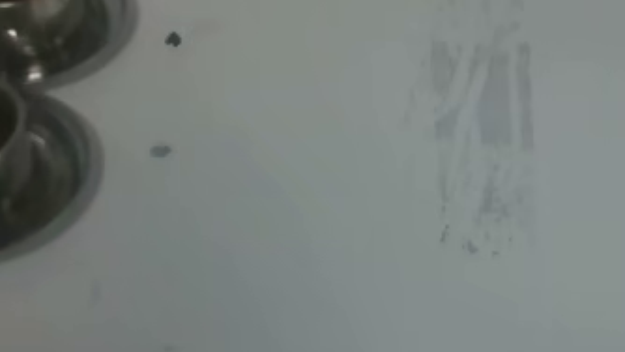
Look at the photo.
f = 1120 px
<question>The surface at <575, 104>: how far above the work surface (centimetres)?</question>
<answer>0.0 centimeters.</answer>
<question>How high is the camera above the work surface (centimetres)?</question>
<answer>35.8 centimeters.</answer>
